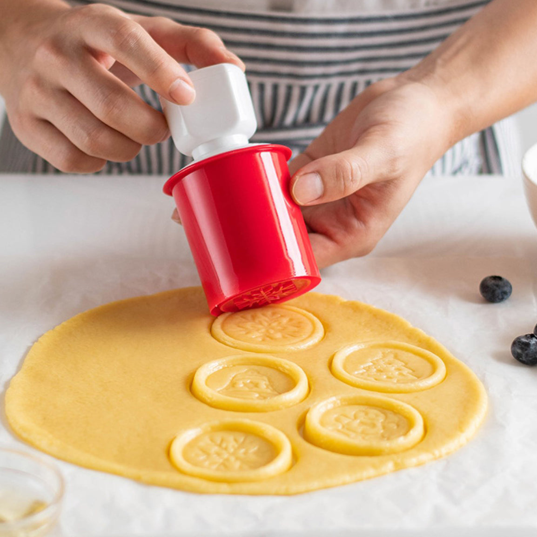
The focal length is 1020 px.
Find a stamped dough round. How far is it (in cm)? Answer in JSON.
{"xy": [156, 403], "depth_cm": 48.0}
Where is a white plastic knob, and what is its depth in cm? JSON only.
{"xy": [212, 112], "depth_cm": 48.4}
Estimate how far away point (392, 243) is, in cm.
66.6
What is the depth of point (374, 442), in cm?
44.6
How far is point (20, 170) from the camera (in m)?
0.80
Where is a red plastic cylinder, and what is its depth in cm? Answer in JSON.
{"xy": [244, 227], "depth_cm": 49.7}
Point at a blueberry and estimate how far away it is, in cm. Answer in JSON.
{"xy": [495, 289], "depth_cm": 57.4}
